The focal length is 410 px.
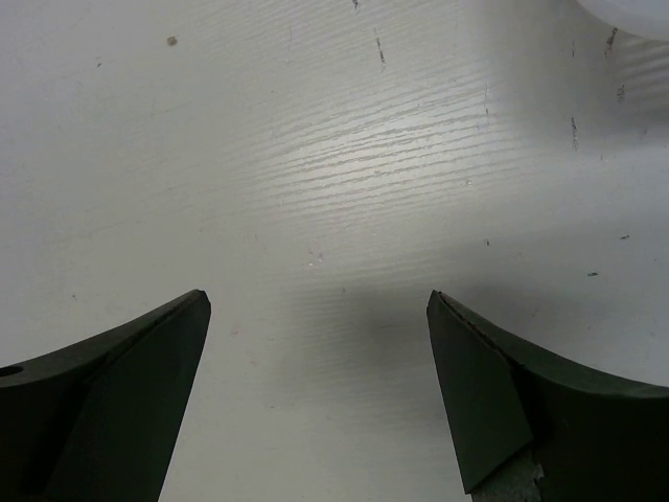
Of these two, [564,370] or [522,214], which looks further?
[522,214]

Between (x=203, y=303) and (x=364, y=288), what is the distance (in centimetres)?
10.5

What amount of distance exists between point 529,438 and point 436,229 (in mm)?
151

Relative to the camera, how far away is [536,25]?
0.191 metres

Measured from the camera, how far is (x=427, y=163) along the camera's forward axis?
0.213 m

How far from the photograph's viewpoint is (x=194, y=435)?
27.7cm

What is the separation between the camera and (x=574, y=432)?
0.199 feet

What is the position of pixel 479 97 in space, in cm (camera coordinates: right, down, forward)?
(7.2, -7.9, 20.2)

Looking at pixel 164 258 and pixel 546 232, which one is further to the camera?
pixel 164 258

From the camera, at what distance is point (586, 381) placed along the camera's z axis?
72mm

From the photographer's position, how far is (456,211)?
212 mm

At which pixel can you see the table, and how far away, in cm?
(344, 157), 22.4 cm

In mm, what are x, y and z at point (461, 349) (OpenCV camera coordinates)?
(35, 26, 113)

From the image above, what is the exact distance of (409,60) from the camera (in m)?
0.209

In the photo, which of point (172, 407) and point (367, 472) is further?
point (367, 472)

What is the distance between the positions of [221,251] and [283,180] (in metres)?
0.060

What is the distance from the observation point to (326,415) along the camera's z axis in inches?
9.77

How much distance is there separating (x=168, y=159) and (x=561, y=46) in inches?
8.77
